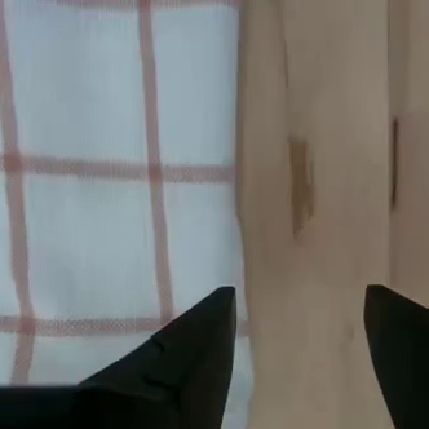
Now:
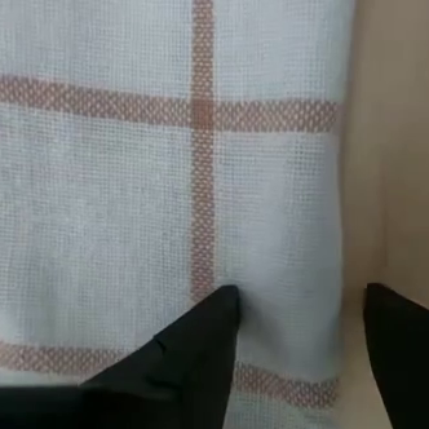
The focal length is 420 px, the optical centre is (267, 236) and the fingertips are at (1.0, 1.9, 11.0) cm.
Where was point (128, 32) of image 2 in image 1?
[107, 125]
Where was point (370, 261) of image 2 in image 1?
[257, 257]
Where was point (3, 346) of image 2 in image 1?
[42, 323]
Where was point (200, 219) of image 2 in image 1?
[159, 238]
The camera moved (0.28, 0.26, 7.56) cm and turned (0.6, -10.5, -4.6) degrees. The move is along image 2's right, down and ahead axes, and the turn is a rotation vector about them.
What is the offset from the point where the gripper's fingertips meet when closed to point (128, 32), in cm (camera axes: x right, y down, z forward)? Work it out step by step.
In image 1: (107, 125)
Lens distortion: small
With the camera's turn undone = (107, 125) rotated by (-0.6, 10.5, 4.6) degrees = (199, 126)
Shift in y = 126 - 32 = 94 px
Pixels from centre = 126 - 236 = -110 px
Depth = (focal length * move down - pixels from centre * move ahead) / shift = (420 * 0.26 - (-110) * 7.56) / 94 = (109.2 - (-831.6)) / 94 = 940.8 / 94 = 10.0 cm
Right of the camera = (x - centre x) * depth / focal length = (128 - 267) * 10.0 / 420 = -3.3 cm
Down from the camera = (y - centre y) * depth / focal length = (32 - 236) * 10.0 / 420 = -4.9 cm
From the fingertips = (right, down, depth) - fingertips = (-3.3, -4.9, 10.0) - (1.0, 1.9, 11.0) = (-4.3, -6.8, -1.0) cm
Would the fingertips close on that exact spot? no
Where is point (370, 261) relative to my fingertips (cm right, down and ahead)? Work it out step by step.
In image 1: (257, 257)
Lens distortion: small
With the camera's turn undone = (257, 257) rotated by (-0.6, 10.5, 4.6) degrees = (333, 264)
Shift in x = 333 - 370 = -37 px
Pixels from centre = 333 - 267 = 66 px
Depth = (focal length * move right - pixels from centre * move ahead) / shift = (420 * 0.28 - 66 * 7.56) / (-37) = (117.6 - 498.96) / (-37) = -381.36 / (-37) = 10.3 cm
Right of the camera = (x - centre x) * depth / focal length = (370 - 267) * 10.3 / 420 = 2.5 cm
Down from the camera = (y - centre y) * depth / focal length = (261 - 236) * 10.3 / 420 = 0.6 cm
From the fingertips = (right, down, depth) - fingertips = (2.5, 0.6, 10.3) - (1.0, 1.9, 11.0) = (1.5, -1.3, -0.7) cm
Would the fingertips close on that exact spot? maybe
